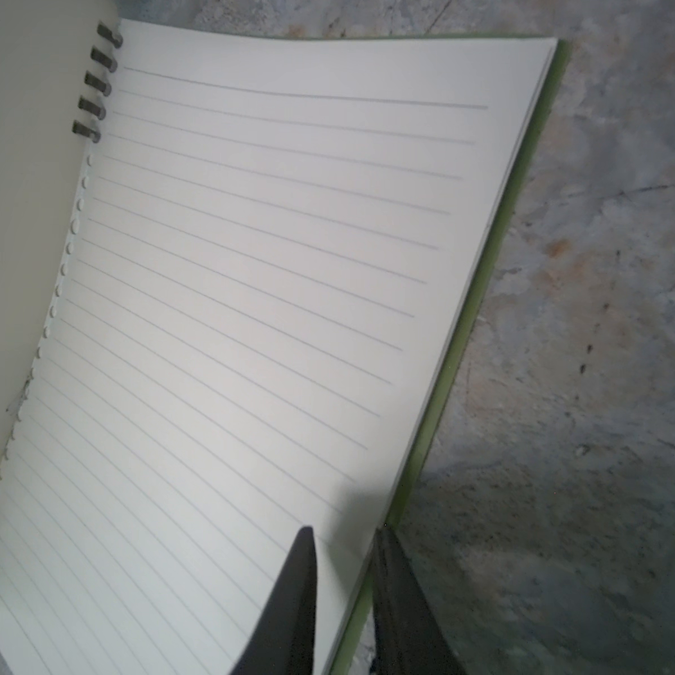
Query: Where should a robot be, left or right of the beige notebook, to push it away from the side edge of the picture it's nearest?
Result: Left
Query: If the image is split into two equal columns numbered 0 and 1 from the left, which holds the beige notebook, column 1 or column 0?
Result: Column 0
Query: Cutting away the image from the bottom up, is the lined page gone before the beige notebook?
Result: No
